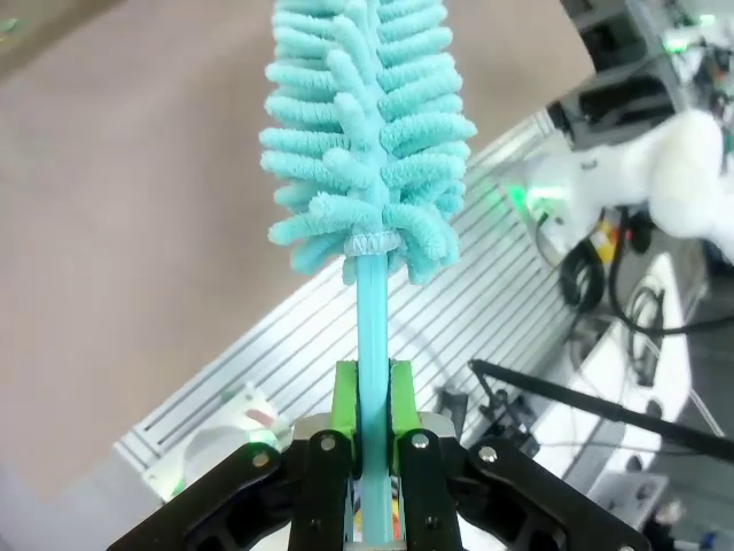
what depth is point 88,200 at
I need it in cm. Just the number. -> 37.3
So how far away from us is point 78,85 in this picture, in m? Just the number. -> 0.351
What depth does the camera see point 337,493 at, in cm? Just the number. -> 8.7
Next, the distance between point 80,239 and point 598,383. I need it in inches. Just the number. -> 38.4
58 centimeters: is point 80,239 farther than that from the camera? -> no
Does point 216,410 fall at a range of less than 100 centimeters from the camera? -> yes
